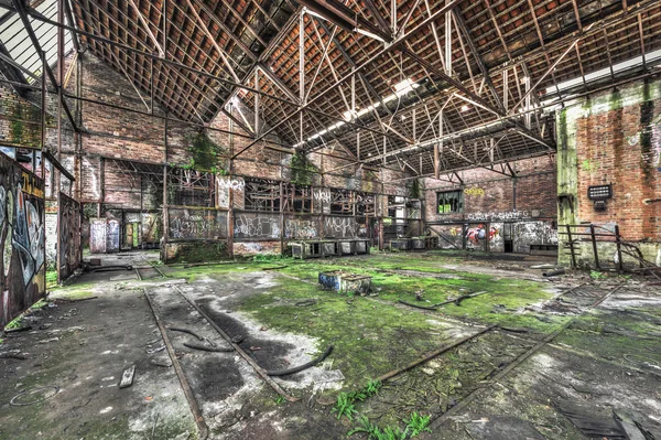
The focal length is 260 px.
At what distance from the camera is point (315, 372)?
8.34 ft

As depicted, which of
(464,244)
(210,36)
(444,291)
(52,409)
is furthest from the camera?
(464,244)

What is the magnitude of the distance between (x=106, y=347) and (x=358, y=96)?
11791mm

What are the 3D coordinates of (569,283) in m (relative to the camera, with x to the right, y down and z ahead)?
(6.13, 1.64, 6.60)

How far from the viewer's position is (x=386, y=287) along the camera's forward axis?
639 cm

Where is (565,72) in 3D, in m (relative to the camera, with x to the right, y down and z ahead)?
(8.52, -5.35, 9.30)

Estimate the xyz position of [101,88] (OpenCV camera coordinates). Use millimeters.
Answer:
(-10590, -6073, 11898)

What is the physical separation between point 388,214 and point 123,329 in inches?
758

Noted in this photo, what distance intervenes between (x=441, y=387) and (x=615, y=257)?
1004 cm

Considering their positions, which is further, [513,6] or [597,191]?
[597,191]

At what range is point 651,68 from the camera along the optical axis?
24.9 ft

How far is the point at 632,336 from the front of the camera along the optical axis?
11.1 feet

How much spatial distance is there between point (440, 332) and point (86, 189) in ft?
49.6

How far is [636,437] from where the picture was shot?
169cm

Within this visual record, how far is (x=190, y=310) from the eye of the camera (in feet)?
15.0

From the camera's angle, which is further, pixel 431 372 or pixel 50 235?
pixel 50 235

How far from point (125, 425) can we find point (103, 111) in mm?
14109

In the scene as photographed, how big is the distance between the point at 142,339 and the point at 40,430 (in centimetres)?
162

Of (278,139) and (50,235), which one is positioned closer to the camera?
(50,235)

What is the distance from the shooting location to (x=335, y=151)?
17.3 metres

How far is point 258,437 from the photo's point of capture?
1.74 meters

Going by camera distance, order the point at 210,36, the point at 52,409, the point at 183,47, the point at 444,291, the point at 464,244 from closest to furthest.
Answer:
the point at 52,409 < the point at 444,291 < the point at 210,36 < the point at 183,47 < the point at 464,244

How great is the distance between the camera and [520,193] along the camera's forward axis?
54.1 ft
